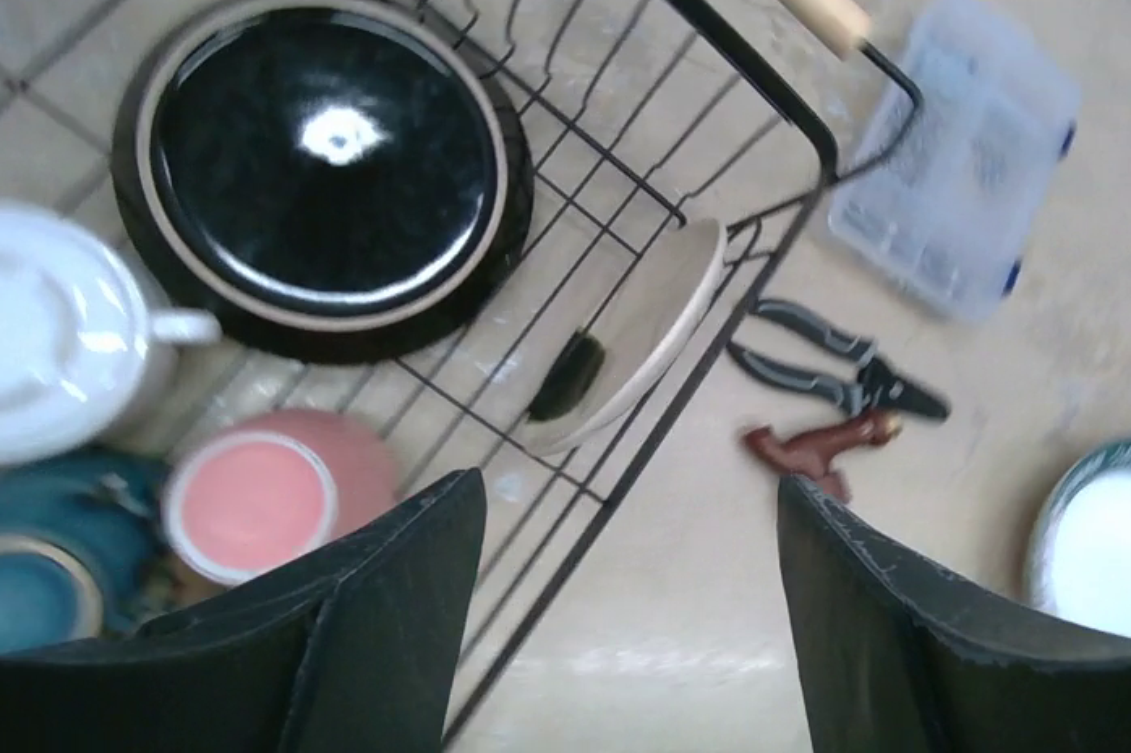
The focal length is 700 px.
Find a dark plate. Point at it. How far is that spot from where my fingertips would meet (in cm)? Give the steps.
Where the fingertips would meet: pixel (629, 483), depth ≈ 14.8 cm
Dark plate: pixel (323, 170), depth ≈ 35.2 cm
Forward = object depth - fingertip depth = 35.2 - 14.8 = 20.4 cm
Right of the fingertips ≈ -16.5 cm
Down from the fingertips ≈ -12.4 cm
Straight-line distance = √(forward² + right² + down²) = √(20.4² + (-16.5)² + (-12.4)²) = 29.0 cm
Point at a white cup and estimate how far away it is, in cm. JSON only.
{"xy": [80, 331], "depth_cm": 29.2}
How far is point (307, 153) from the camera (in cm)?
35.0
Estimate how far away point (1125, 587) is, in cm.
52.2
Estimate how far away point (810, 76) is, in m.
0.50
